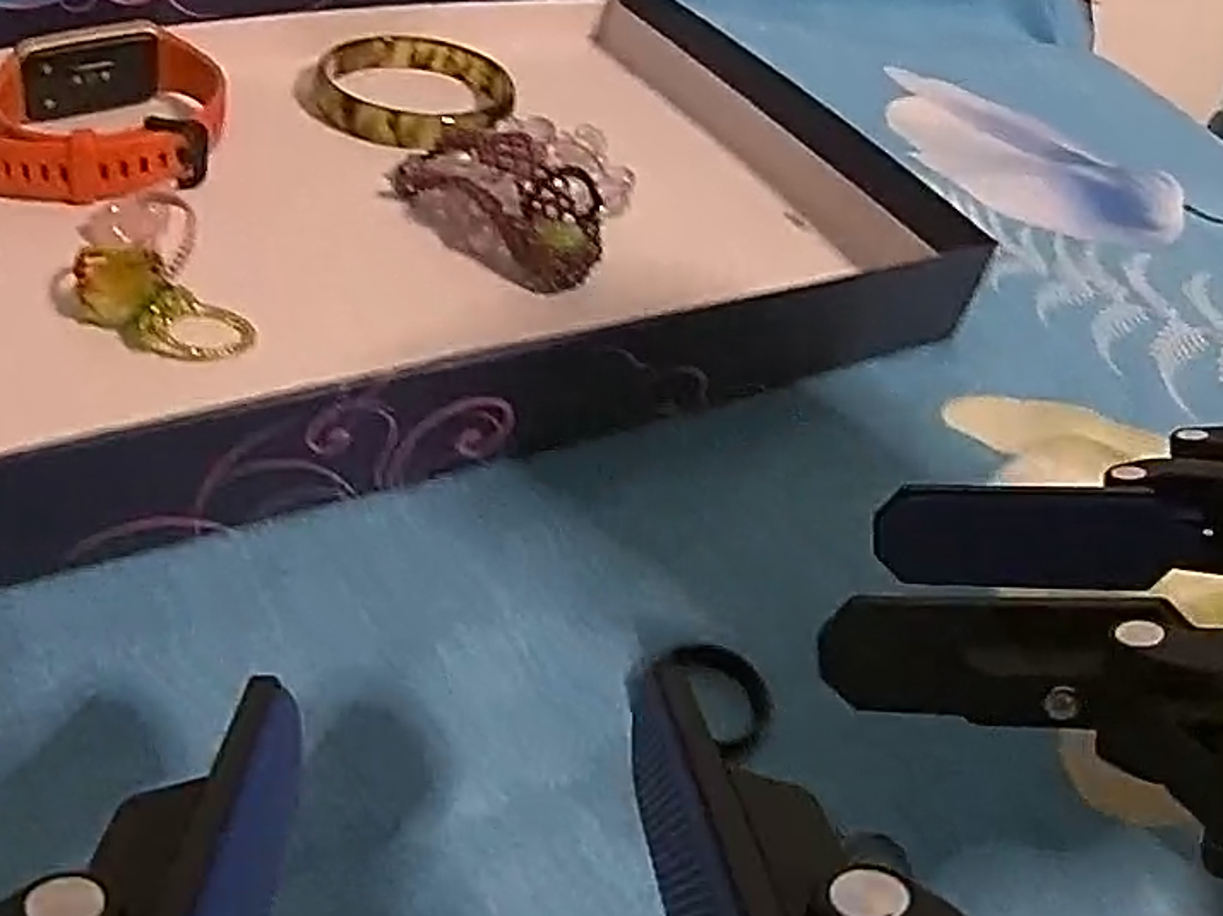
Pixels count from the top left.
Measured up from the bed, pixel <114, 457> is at 1 inch.
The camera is 6 inches above the bed.
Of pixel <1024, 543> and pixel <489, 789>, pixel <489, 789> is lower.
